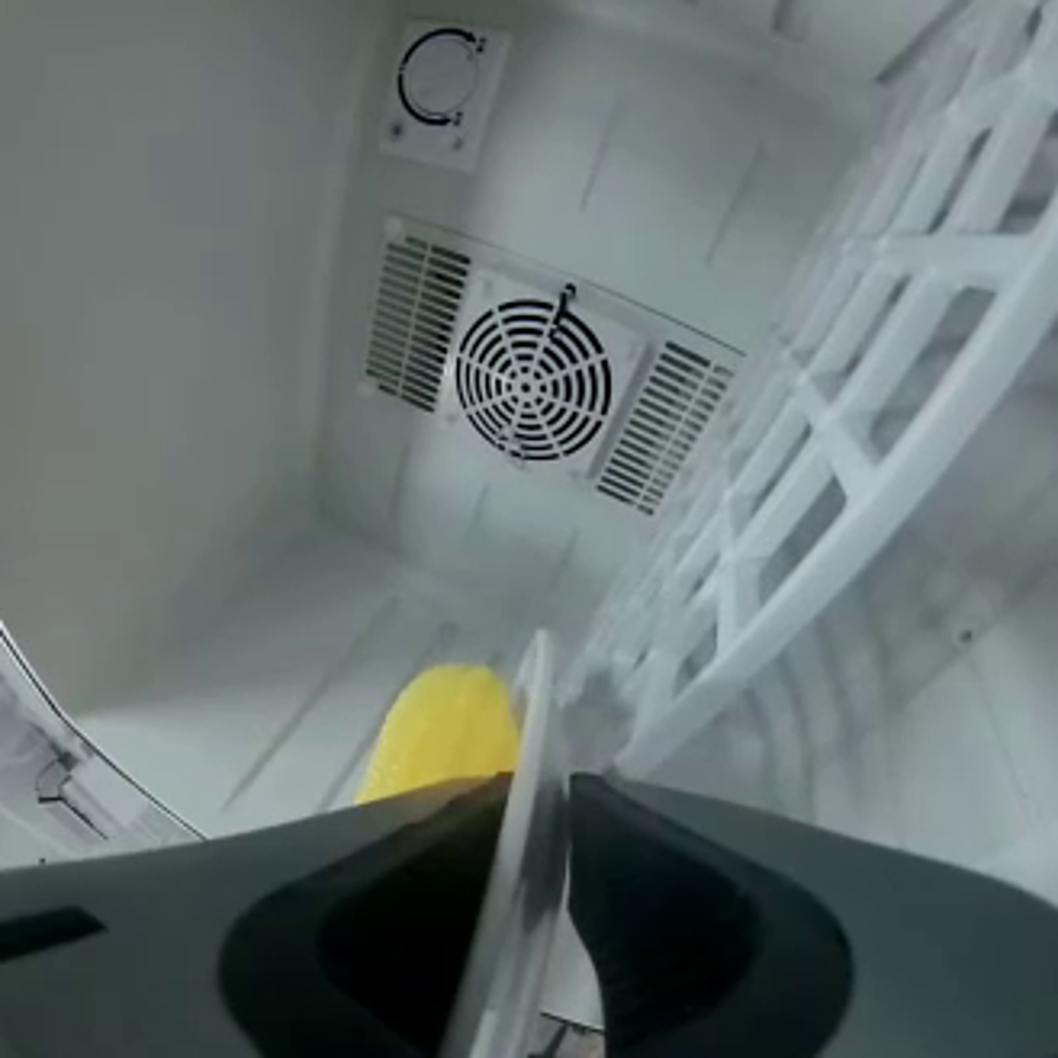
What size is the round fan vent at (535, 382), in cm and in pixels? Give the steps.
True size ≈ 8.3 cm
Endpoints: (498, 308), (572, 454)
Size in pixels = √((572 - 498)² + (454 - 308)²) = 164 px
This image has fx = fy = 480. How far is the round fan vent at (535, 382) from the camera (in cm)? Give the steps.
Depth = focal length × true size / size in pixels = 480 × 8.3 / 164 = 24.3 cm
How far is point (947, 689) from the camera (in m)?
0.196
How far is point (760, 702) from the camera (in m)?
0.308
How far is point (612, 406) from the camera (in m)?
0.234
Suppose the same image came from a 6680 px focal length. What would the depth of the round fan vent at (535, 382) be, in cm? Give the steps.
Depth = focal length × true size / size in pixels = 6680 × 8.3 / 164 = 338.1 cm
